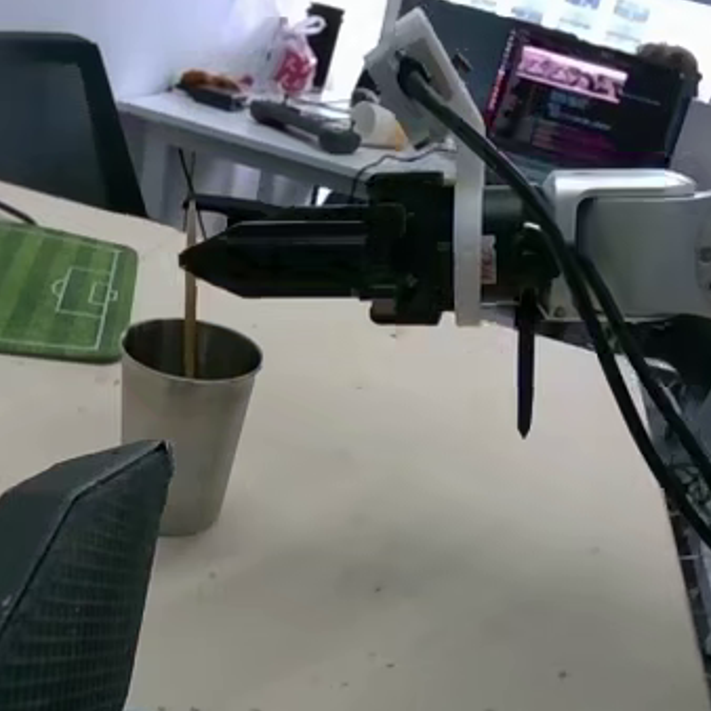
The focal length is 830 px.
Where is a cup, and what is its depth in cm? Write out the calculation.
Location: (196, 415)
Edge pixels: (123, 428), (240, 428)
Span in pixels = 240 - 123 = 117 px
Actual span ≈ 5.2 cm
Distance from the camera = focal length * actual span / span in pixels = 830 * 5.2 / 117 = 36.9 cm
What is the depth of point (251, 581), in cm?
35.6
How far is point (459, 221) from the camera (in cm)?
30.0
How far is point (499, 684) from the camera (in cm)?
33.5
